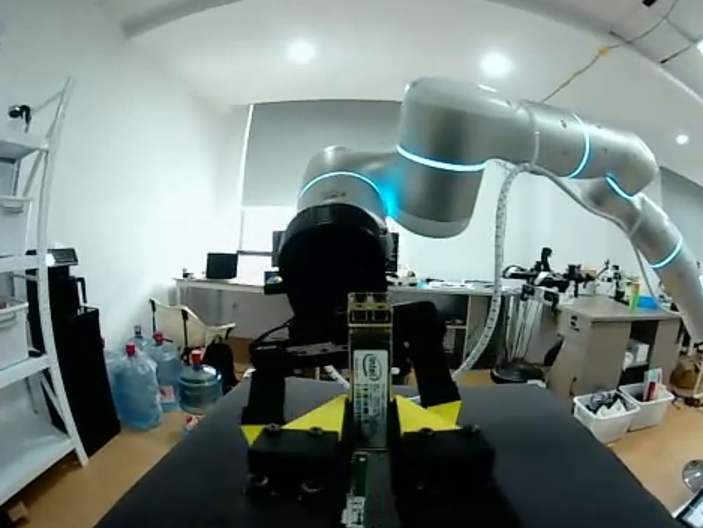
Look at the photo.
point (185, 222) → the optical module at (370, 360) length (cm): 300
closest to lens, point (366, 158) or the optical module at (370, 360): optical module at (370, 360)
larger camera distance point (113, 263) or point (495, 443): point (113, 263)
